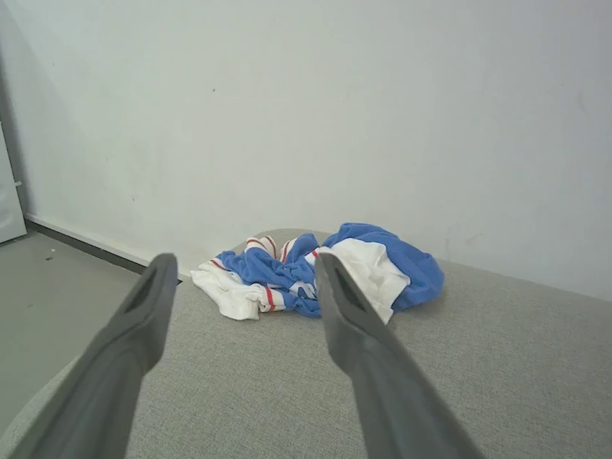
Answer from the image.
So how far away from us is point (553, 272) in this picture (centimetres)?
62.7 centimetres.
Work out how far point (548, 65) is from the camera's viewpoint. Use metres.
0.527 metres.
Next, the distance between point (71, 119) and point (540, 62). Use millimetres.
1148 millimetres.
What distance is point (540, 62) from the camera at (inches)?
20.8 inches.
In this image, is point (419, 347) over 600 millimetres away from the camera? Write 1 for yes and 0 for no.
0
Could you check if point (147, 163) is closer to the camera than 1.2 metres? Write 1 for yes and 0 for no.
1
